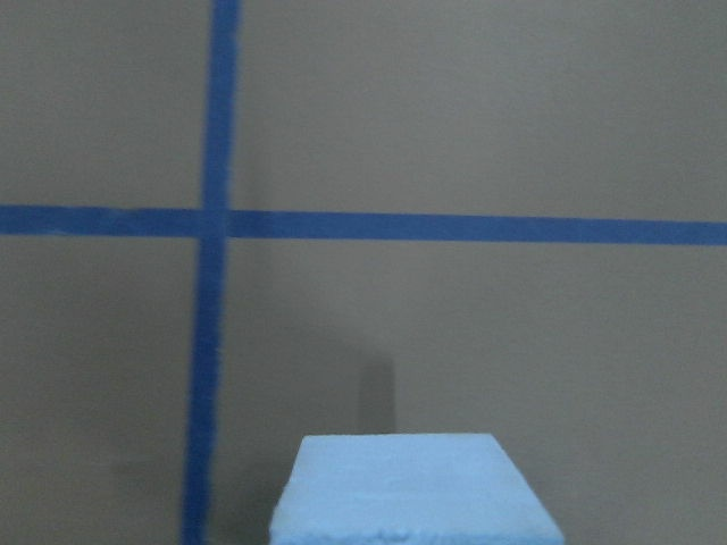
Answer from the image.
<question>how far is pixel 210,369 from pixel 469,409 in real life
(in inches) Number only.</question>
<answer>3.9</answer>
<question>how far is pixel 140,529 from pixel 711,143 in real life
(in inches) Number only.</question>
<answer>10.7</answer>
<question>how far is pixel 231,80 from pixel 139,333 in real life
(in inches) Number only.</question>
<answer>3.8</answer>
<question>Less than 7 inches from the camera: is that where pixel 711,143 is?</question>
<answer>no</answer>
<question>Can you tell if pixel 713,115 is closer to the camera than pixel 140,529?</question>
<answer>no</answer>
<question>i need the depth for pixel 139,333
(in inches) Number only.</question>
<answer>7.4</answer>
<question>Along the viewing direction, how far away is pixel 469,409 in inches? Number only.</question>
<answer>8.0</answer>
